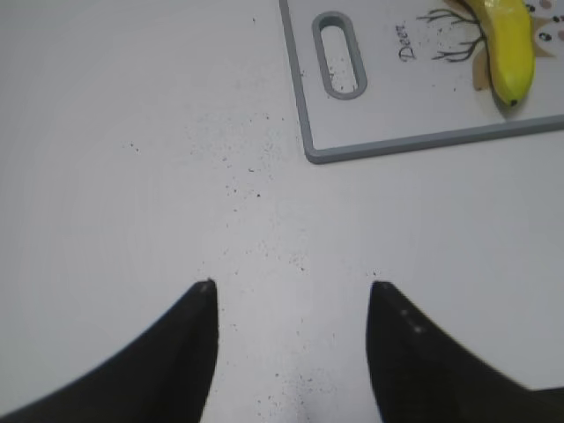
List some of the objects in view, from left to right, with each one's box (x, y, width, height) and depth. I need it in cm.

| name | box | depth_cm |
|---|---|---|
| white cutting board | [281, 0, 283, 162] | 39.0 |
| yellow banana | [459, 0, 76, 106] | 38.0 |

